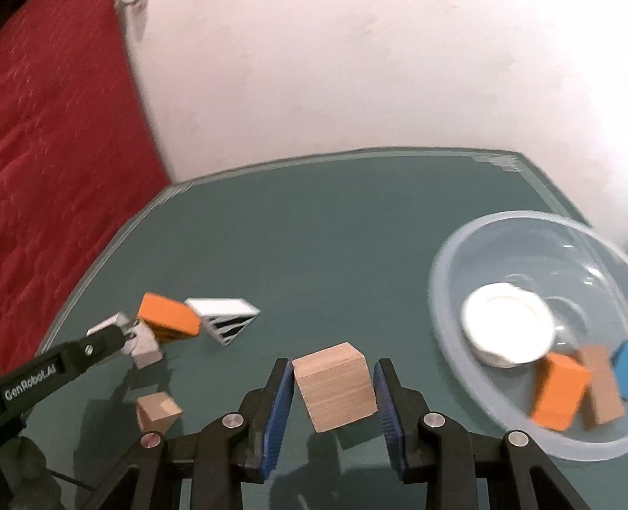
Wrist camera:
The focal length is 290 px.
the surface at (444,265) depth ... 183 millimeters
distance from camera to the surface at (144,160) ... 545 millimeters
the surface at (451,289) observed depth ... 172 millimeters
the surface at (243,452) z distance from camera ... 61 millimeters
